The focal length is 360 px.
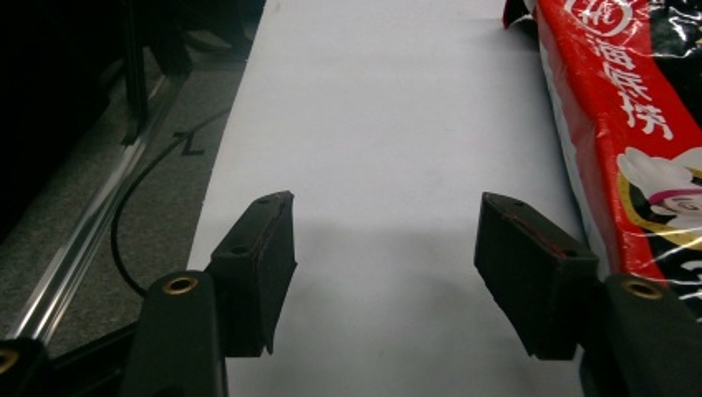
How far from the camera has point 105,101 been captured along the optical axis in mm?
1130

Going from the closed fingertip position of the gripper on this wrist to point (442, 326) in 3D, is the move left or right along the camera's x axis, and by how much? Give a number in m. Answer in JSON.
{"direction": "right", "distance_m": 0.018}

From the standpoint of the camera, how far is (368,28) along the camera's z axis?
0.672 feet

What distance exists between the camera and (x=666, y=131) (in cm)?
11.7

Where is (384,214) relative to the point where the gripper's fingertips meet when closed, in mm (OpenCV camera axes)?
(3, -2, 20)

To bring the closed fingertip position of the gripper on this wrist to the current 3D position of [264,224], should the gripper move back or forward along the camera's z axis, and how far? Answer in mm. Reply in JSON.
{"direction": "back", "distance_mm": 33}

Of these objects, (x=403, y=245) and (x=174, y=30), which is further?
(x=174, y=30)

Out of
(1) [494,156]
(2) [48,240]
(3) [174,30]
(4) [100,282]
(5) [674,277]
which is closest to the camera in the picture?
(5) [674,277]

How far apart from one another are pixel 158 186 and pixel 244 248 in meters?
1.068

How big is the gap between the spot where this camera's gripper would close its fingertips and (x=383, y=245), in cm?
1.6

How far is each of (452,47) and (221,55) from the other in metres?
1.286

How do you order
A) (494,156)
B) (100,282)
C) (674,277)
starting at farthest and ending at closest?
1. (100,282)
2. (494,156)
3. (674,277)

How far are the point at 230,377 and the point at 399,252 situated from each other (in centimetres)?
6.5

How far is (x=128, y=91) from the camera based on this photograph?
3.784ft

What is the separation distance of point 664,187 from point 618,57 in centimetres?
7.3

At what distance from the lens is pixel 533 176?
140 millimetres

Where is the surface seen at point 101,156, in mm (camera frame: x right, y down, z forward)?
(-756, -129, 1080)

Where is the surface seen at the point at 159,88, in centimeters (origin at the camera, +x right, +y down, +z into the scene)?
(-67.1, -38.7, 125.1)

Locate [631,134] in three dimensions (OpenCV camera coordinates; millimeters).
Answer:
(88, -20, 112)

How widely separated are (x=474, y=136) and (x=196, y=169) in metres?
1.008

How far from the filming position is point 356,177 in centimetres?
14.3

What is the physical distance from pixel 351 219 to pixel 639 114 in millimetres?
104

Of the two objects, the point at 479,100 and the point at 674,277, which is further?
the point at 479,100

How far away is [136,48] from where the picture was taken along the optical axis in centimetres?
110.4

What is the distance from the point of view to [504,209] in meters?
0.081

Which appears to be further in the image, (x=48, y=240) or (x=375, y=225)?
(x=48, y=240)

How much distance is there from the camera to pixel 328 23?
21.0 cm
